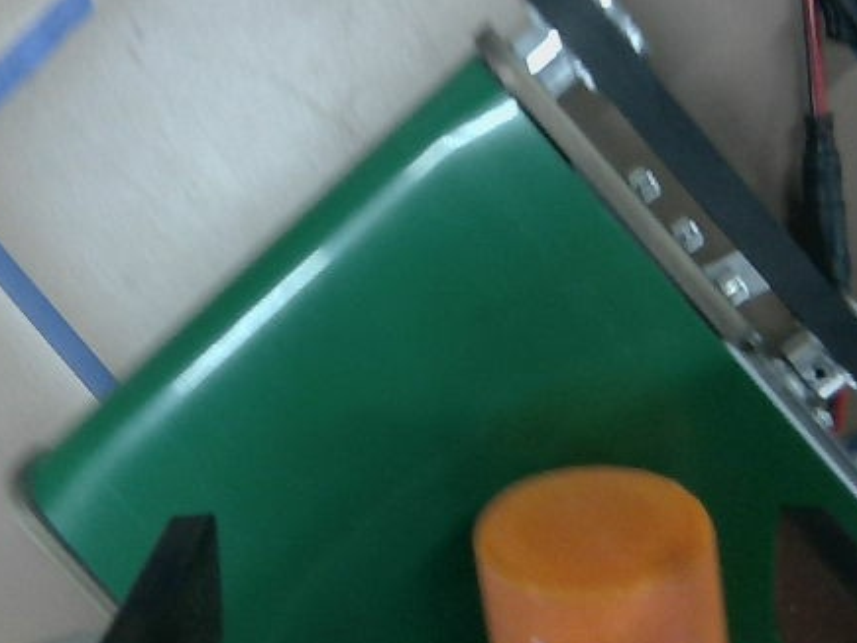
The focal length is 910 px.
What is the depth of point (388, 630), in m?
0.21
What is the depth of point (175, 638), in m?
0.12
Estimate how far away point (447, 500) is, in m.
0.20
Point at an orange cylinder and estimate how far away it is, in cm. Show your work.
Location: (598, 555)
Edges: (478, 569), (718, 569)
Apparent size = 718 - 478 = 240 px
Real size ≈ 4.5 cm
Depth = focal length · real size / apparent size = 910 · 4.5 / 240 = 17.1 cm
